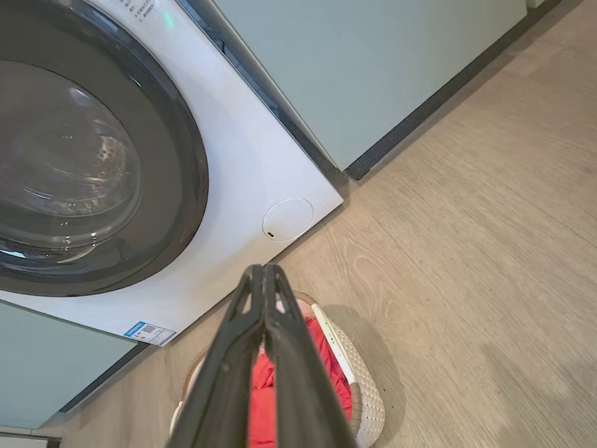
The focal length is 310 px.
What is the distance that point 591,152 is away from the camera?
0.479 m

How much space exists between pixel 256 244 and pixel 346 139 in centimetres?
27.5

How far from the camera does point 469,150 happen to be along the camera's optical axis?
0.597 m

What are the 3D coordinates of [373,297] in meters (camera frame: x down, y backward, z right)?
(0.128, -0.557, 0.129)

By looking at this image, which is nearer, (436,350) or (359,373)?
(359,373)

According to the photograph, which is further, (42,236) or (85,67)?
(42,236)

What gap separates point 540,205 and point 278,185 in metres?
0.403

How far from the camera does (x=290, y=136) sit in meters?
0.524

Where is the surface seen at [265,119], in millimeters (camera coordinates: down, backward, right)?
(-168, -487, -53)

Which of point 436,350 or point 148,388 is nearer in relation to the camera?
point 436,350

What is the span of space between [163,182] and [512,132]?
59.7 centimetres

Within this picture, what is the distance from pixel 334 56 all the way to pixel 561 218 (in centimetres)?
39.9

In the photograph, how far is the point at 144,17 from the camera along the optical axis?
346mm

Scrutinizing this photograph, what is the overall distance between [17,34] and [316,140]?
436 mm

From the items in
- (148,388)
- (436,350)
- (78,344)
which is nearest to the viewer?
(436,350)

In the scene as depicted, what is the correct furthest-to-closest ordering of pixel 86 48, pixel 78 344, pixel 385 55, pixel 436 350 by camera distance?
1. pixel 78 344
2. pixel 385 55
3. pixel 436 350
4. pixel 86 48

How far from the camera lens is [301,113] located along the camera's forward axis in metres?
0.517

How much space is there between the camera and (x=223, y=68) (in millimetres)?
417

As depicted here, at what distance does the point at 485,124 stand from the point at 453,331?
1.272ft

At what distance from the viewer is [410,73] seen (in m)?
0.550

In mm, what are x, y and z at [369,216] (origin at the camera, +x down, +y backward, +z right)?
(-15, -645, 141)

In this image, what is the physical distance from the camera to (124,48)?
1.068 feet

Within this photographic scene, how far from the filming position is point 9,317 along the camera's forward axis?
544 mm
